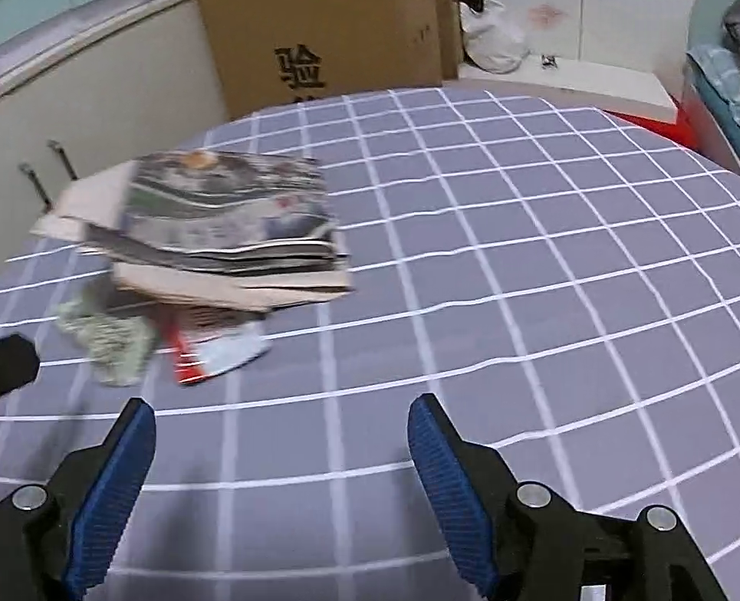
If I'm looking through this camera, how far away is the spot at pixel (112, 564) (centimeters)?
12.5 centimeters

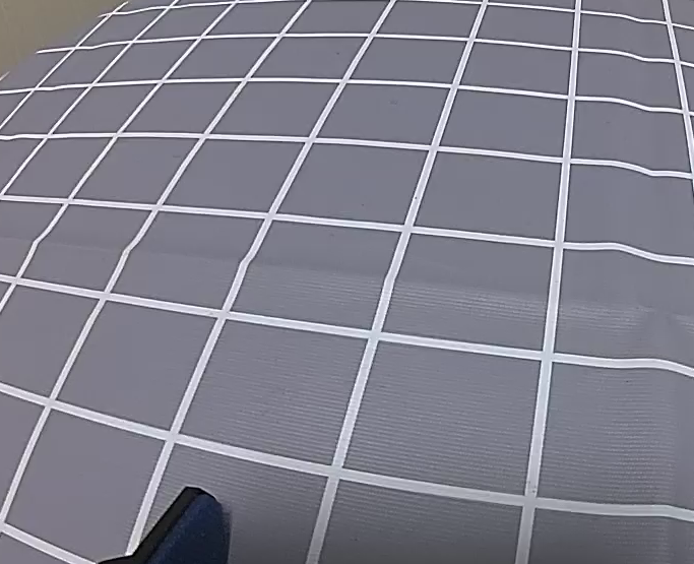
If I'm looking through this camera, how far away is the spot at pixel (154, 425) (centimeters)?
13.3 centimeters

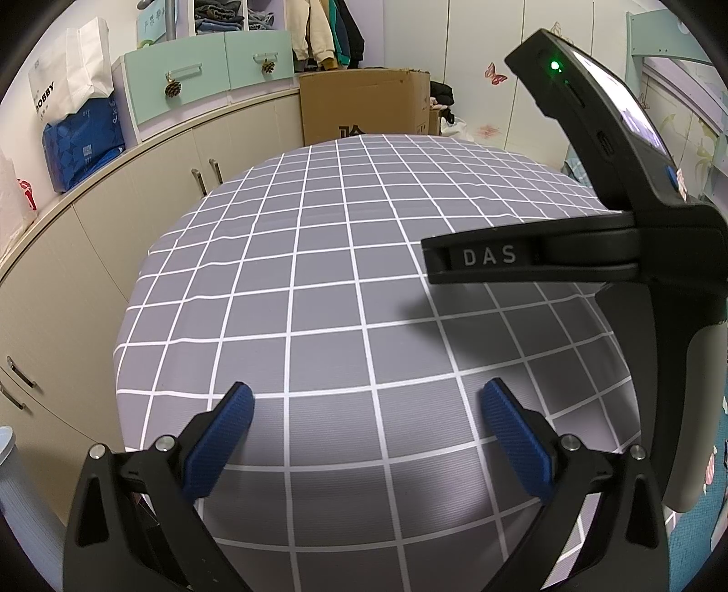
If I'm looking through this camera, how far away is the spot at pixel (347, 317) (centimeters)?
13.6 centimeters

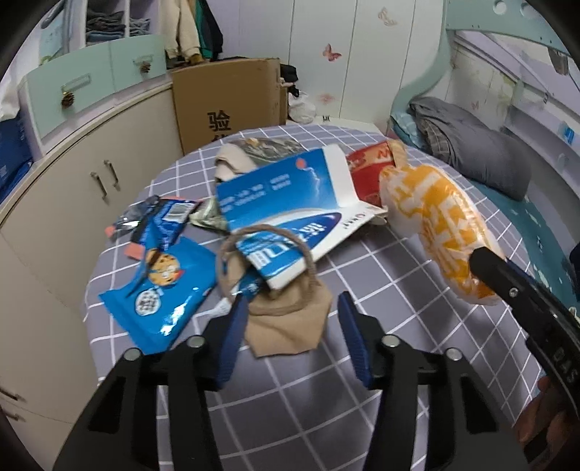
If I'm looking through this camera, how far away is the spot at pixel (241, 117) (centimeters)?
83.8 centimeters

